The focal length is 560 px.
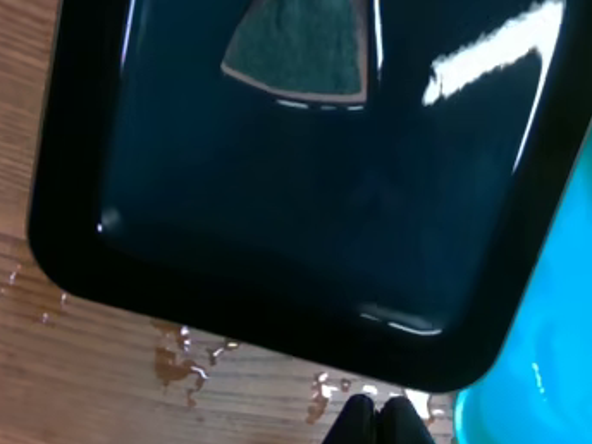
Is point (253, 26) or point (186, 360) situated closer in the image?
point (253, 26)

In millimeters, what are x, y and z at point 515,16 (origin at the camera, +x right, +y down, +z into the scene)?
(86, -81, 209)

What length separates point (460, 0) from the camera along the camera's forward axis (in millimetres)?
212

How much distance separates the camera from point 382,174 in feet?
0.774

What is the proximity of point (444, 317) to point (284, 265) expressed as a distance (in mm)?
77

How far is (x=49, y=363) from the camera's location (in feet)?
0.951

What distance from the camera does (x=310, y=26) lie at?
0.201 meters

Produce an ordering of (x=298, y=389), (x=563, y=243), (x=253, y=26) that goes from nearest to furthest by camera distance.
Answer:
(x=253, y=26)
(x=563, y=243)
(x=298, y=389)

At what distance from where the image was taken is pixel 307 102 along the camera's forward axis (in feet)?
0.717

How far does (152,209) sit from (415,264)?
0.388 feet

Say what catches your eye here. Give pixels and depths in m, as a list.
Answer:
- black tray (102, 172): 0.254 m
- dark green sponge (305, 9): 0.200 m

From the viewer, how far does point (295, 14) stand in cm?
20.1

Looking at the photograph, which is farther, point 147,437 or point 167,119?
point 147,437

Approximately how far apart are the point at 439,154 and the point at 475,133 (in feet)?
0.056

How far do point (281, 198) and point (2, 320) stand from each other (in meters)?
0.149

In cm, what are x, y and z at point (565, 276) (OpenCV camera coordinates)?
(12.1, 2.4, 23.7)

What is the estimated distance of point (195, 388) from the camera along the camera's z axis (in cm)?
28.2

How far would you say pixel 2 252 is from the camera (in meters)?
0.276
